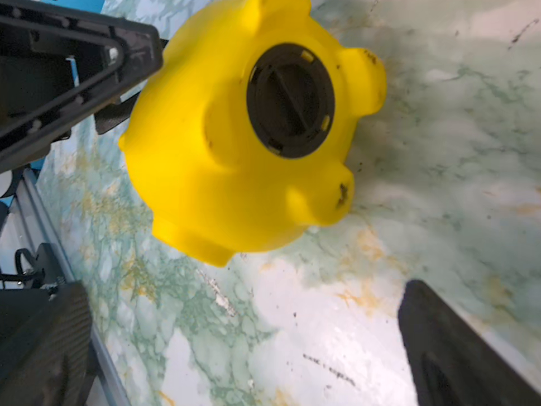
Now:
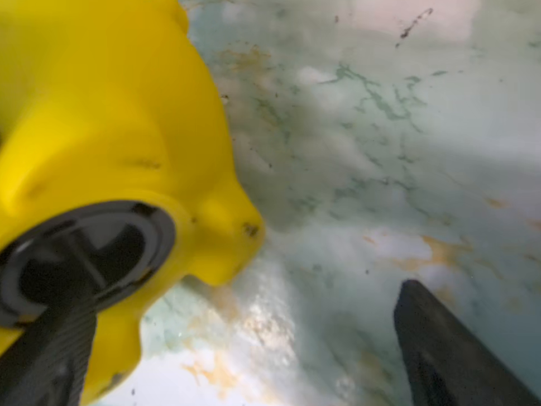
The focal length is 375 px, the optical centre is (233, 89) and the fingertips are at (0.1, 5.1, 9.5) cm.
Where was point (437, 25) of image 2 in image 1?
out of view
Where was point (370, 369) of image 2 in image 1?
[494, 290]
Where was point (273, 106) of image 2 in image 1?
[406, 100]
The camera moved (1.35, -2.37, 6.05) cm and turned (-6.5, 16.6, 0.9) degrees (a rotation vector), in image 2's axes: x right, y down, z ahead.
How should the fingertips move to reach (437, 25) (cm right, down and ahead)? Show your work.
Same point in image 1: out of view, so can't triangulate
Depth ≈ 11.6 cm
Right of the camera ≈ 6.3 cm
Down from the camera ≈ -1.8 cm
Offset = (right, down, depth) − fingertips = (6.3, -1.8, 11.6) − (0.1, 5.1, 9.5) = (6.2, -6.9, 2.1) cm
Between the fingers? no
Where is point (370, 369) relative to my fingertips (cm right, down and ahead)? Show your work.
Same point in image 1: (494, 290)
Lens distortion: small
With the camera's turn undone = (494, 290) rotated by (6.5, -16.6, -0.9) degrees = (351, 213)
Disparity in y = 213 − 369 = -156 px
Pixels from centre = 213 − 89 = 124 px
Depth = (focal length × move down − pixels from centre × move ahead) / disparity = (375 × (-2.37) − 124 × 6.05) / (-156) = (-888.75 − 750.2) / (-156) = -1638.95 / (-156) = 10.5 cm
Right of the camera ≈ 3.8 cm
Down from the camera ≈ 7.3 cm
Offset = (right, down, depth) − fingertips = (3.8, 7.3, 10.5) − (0.1, 5.1, 9.5) = (3.7, 2.2, 1.0) cm
Between the fingers? no
